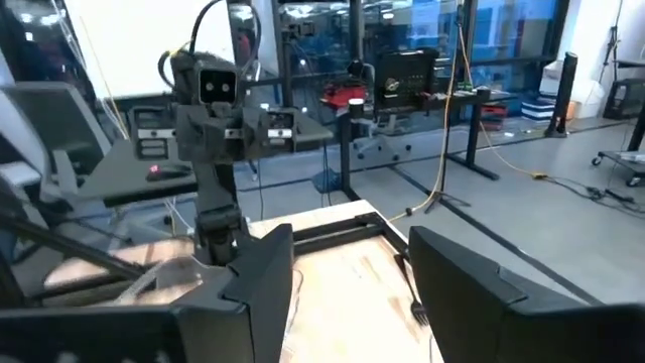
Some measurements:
By how much does the camera's distance to the point at 83,106 exceed its distance to the point at 334,227? [metres]
Answer:
~0.89 m
Is the point at 444,64 located more distant from the camera compared to the point at 53,121? True or false?
Answer:
true
What is the distance between the camera and the point at 136,84? [metres]
Answer:
~2.84 m
What's the 3D distance the point at 53,121 to the point at 429,182? [metres]
Answer:
~2.83 m
The point at 429,182 — depth? [metres]
Answer:
~3.11 m
Where along the depth axis is the point at 487,226, counting from the camera? [metres]
Answer:
~2.38 m
Measure the point at 334,227 to the point at 487,226, straight line. [metres]
Answer:
~1.96 m
Find the real distance, not the image one, between the point at 83,106 and the point at 136,84. [metres]
Answer:
~1.30 m
